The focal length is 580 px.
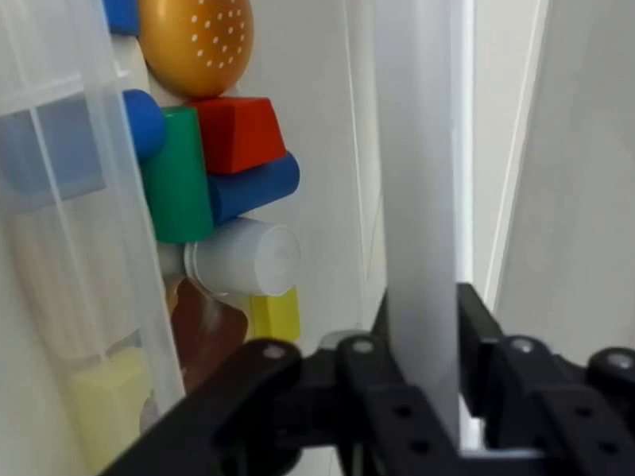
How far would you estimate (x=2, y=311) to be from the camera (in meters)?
0.238

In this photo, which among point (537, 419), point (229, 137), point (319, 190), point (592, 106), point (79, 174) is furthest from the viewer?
point (592, 106)

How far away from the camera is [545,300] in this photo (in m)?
0.432

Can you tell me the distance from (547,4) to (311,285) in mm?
293

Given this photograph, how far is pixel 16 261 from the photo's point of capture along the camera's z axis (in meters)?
0.238

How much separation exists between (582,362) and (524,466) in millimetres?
360

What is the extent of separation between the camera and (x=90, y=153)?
9.33 inches

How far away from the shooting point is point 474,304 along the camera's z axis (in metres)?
0.151

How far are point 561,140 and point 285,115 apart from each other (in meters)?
0.218

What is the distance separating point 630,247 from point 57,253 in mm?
365

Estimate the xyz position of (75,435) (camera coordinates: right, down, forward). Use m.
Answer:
(-0.115, 0.094, 0.275)

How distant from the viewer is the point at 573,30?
45.1 centimetres

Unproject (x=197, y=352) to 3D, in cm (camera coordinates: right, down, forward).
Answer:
(-6.2, 5.9, 29.8)

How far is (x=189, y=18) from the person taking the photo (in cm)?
26.5

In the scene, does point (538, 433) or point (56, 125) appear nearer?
point (538, 433)

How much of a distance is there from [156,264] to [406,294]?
0.535 feet

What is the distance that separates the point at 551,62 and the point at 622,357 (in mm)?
389

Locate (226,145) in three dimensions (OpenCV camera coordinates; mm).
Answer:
(-43, -43, 277)

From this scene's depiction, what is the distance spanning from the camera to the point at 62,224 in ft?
0.784

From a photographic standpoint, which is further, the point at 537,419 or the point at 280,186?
the point at 280,186

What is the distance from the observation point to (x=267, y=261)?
0.287 m

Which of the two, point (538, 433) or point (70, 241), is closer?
point (538, 433)

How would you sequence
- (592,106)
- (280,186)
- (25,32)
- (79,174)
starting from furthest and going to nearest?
(592,106) → (280,186) → (79,174) → (25,32)
